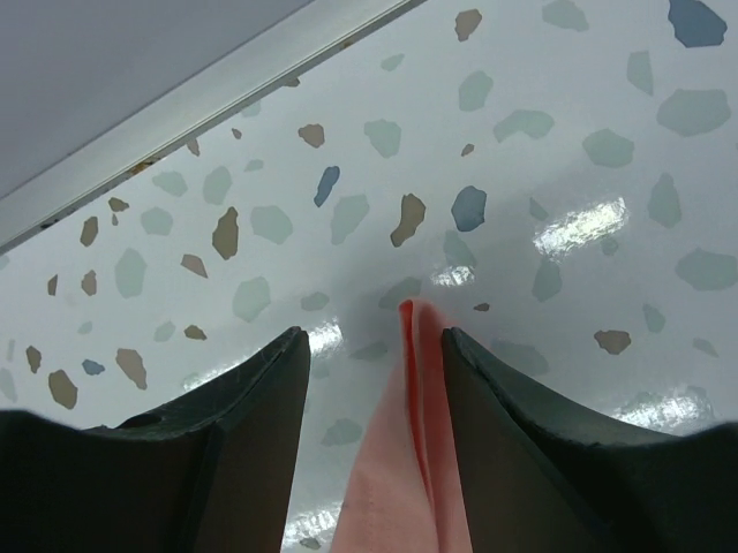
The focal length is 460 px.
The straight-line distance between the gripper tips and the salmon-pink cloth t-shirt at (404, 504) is 6.7 centimeters.
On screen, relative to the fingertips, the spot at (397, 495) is lower.
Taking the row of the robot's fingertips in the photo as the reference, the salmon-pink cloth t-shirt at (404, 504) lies below it.
